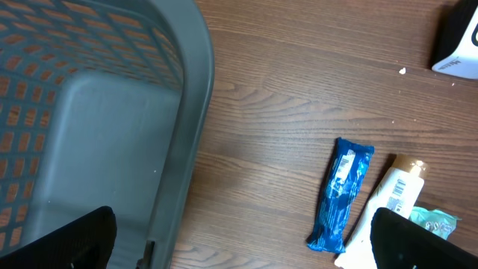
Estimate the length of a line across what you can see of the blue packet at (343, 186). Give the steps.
Real size: about 17.8 cm
Endpoints: (325, 250), (356, 144)
Size in the image = sqrt((356 - 325)^2 + (250 - 144)^2) = 110 px
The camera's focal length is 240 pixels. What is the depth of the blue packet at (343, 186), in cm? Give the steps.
Distance = focal length * real size / size in the image = 240 * 17.8 / 110 = 38.8 cm
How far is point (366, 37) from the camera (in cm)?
41.4
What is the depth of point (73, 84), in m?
0.404
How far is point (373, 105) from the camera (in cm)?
41.3
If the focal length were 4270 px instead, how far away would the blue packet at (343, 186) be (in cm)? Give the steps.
Distance = focal length * real size / size in the image = 4270 * 17.8 / 110 = 691.0 cm
